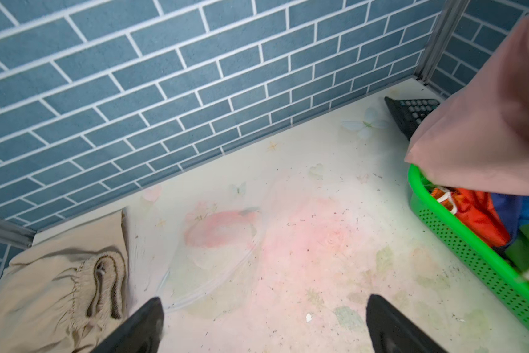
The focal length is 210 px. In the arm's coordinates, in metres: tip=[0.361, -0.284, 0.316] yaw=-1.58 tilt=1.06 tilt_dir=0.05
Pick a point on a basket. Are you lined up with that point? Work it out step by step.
Basket: pixel (484, 258)
Where the gripper would land if it went straight down: (283, 325)
Offset right in the picture ≈ 0.272 m
Offset up in the picture ≈ 0.064 m
Picture right, in the arm's axes = (cos(yaw), sin(yaw)) = (cos(-1.58), sin(-1.58)) = (-0.009, -1.000)
Picture up, in the arm's axes = (-sin(yaw), cos(yaw)) = (1.000, -0.009)
Move = offset right × picture right + offset up × picture up = 0.272 × (-0.009, -1.000) + 0.064 × (1.000, -0.009) = (0.062, -0.273) m
Goal = tip + move = (0.361, -0.284) + (0.062, -0.273) = (0.423, -0.557) m
Distance to move = √(0.062² + (-0.273)²) = 0.280 m
Lined up (within 0.02 m)? 0.280 ≥ 0.02, so no
